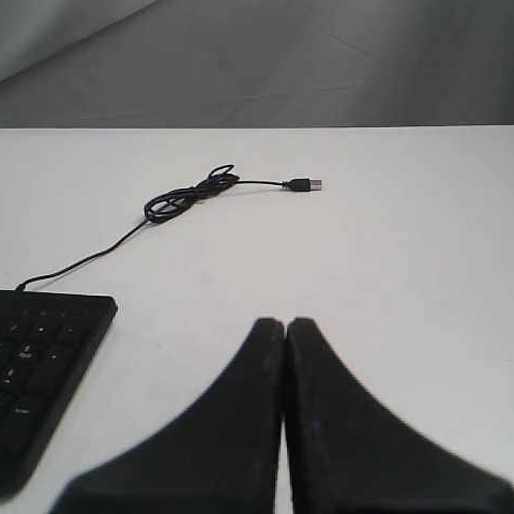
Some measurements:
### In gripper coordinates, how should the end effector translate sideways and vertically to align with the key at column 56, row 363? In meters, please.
0.136 m left, 0.114 m down

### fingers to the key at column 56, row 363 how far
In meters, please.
Roughly 0.252 m

